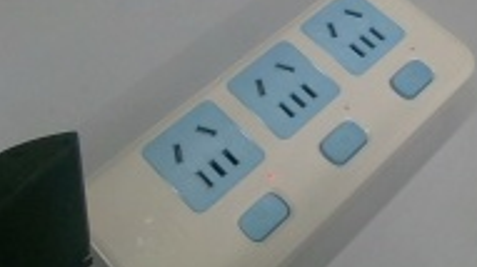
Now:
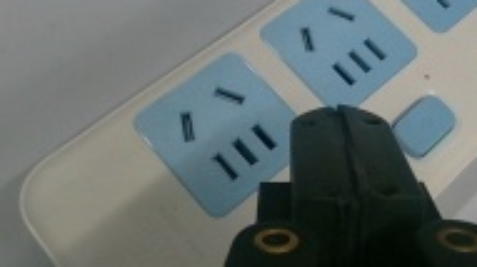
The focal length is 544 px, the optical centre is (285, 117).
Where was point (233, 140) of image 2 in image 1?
[209, 161]
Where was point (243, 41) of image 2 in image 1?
[215, 92]
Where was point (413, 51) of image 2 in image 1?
[337, 90]
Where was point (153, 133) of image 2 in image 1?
[155, 159]
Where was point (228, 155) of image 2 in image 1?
[206, 171]
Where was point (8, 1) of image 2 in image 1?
[52, 73]
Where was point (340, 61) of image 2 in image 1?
[284, 101]
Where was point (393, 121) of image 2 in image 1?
[321, 142]
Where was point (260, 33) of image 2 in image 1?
[227, 86]
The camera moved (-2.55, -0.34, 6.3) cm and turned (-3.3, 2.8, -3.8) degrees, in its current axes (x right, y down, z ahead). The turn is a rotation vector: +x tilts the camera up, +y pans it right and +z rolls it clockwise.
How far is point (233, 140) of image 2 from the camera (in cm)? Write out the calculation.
Match in image 1: (209, 161)
Lens distortion: small
Corrected for the turn = (209, 161) rotated by (3.3, -2.8, 3.8) degrees = (180, 124)
Shift in x = 180 - 233 = -53 px
Pixels from centre = 180 - 285 = -105 px
Depth = (focal length * move right - pixels from centre * move ahead) / shift = (544 * (-2.55) - (-105) * 6.3) / (-53) = (-1387.2 - (-661.5)) / (-53) = -725.7 / (-53) = 13.7 cm
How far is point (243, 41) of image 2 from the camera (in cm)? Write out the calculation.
Match in image 1: (215, 92)
Lens distortion: small
Corrected for the turn = (215, 92) rotated by (3.3, -2.8, 3.8) degrees = (190, 55)
Shift in x = 190 - 243 = -53 px
Pixels from centre = 190 - 285 = -95 px
Depth = (focal length * move right - pixels from centre * move ahead) / shift = (544 * (-2.55) - (-95) * 6.3) / (-53) = (-1387.2 - (-598.5)) / (-53) = -788.7 / (-53) = 14.9 cm
